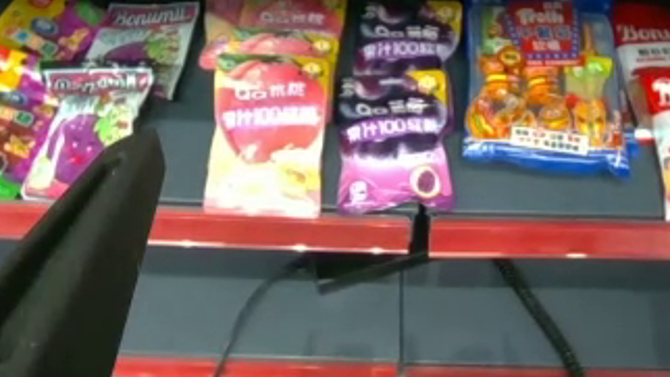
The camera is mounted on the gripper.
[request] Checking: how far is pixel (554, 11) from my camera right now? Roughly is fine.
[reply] 0.70 meters
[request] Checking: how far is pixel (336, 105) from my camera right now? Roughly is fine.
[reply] 0.69 meters
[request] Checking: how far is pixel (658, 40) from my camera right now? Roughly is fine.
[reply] 0.70 meters
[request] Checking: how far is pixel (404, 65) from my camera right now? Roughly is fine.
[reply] 0.70 meters
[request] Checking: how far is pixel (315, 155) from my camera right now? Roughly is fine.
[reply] 0.65 meters
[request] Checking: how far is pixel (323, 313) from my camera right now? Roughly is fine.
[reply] 1.00 meters
